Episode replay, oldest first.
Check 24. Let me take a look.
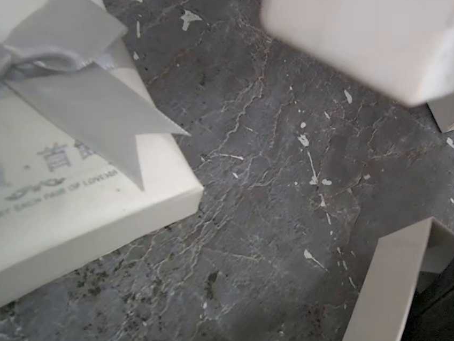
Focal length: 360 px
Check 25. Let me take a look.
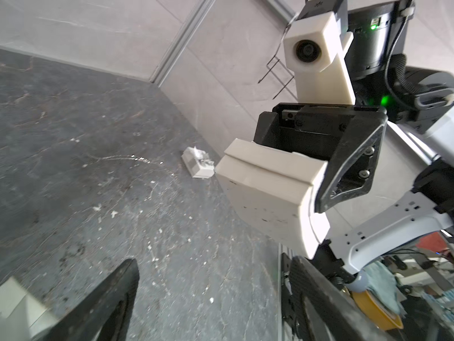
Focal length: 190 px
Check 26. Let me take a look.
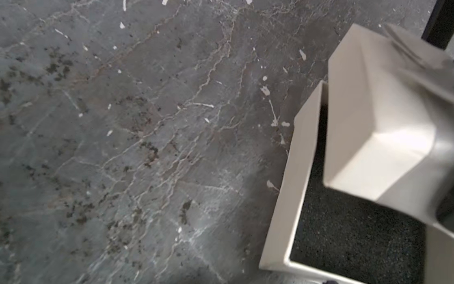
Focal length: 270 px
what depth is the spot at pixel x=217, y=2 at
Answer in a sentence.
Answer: The depth is 16.3 cm.
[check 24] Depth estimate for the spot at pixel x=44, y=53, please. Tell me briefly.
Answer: Somewhere near 10.7 cm.
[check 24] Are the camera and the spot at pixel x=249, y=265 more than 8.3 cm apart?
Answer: Yes.
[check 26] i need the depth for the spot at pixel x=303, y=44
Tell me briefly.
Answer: 16.2 cm from the camera.
